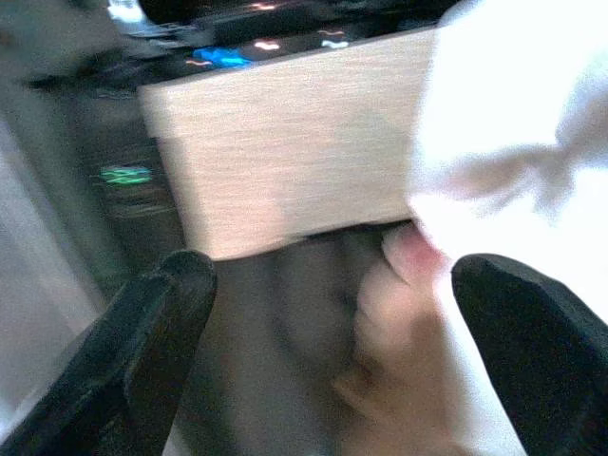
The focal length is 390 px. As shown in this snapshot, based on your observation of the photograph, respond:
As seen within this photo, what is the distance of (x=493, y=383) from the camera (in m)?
0.086

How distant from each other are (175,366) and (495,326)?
0.069 meters

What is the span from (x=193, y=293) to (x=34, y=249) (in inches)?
12.67

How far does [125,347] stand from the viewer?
0.204 feet

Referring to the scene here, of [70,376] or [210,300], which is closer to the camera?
[70,376]

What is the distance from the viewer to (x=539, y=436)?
7.2 centimetres

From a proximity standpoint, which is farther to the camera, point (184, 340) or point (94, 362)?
point (184, 340)

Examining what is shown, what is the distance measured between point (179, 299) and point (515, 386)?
0.070m

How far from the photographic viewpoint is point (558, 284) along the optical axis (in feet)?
0.232

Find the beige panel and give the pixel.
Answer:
[285, 153]

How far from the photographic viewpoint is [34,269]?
1.066 ft

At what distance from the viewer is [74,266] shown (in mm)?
358

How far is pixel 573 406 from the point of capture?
6.4cm

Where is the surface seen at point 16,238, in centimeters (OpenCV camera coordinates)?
(-23.6, 1.0, 31.3)

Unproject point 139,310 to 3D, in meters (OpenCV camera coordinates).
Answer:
(-0.029, 0.015, 0.067)

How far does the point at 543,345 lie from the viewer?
7.0 centimetres

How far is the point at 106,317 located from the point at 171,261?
0.026 metres
